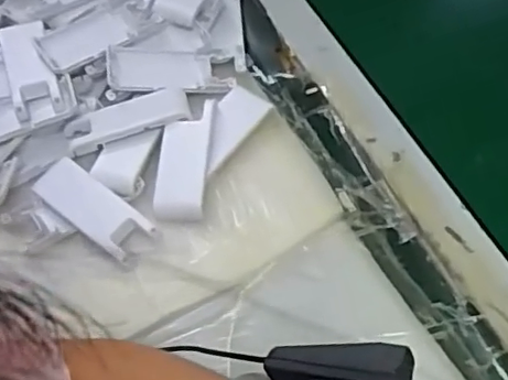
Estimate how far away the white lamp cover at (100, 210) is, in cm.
49.2
